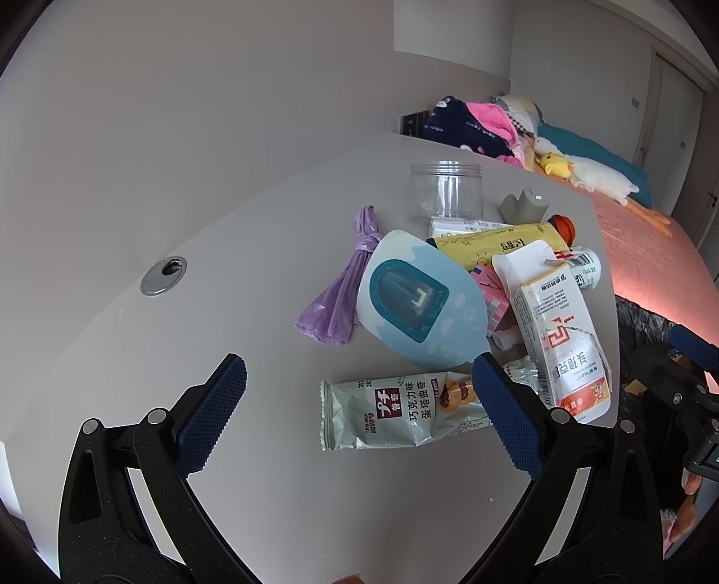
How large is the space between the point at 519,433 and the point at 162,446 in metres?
0.101

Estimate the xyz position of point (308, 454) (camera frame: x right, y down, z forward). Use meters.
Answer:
(-0.032, 0.101, 0.149)

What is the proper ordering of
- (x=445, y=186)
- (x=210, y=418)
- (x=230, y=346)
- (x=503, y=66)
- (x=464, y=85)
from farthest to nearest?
(x=503, y=66) > (x=464, y=85) > (x=445, y=186) > (x=230, y=346) > (x=210, y=418)

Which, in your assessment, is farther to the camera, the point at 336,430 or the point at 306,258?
the point at 306,258

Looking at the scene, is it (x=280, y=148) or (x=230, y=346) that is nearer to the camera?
(x=230, y=346)

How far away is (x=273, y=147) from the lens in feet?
1.179

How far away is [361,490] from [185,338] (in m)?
0.187

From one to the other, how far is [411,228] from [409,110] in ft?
1.713

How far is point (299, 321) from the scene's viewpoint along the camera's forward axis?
8.10 inches

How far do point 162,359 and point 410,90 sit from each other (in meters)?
0.767

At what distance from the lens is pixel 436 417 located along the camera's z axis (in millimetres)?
150

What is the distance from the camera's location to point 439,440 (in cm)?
15.4

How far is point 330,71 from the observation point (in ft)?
1.182

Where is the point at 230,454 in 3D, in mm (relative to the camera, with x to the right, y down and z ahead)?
(-84, 107, 145)

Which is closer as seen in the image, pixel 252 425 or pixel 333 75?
pixel 252 425

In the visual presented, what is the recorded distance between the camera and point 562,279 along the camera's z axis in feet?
0.534

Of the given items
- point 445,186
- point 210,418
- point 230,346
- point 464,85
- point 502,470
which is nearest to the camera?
point 210,418

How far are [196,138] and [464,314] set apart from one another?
1.108 feet

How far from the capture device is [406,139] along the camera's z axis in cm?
56.5

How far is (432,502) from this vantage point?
126 millimetres

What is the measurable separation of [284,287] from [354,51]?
46.1cm

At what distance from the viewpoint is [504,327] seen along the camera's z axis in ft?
0.648

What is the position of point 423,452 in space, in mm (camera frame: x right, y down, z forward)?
(40, 100, 150)
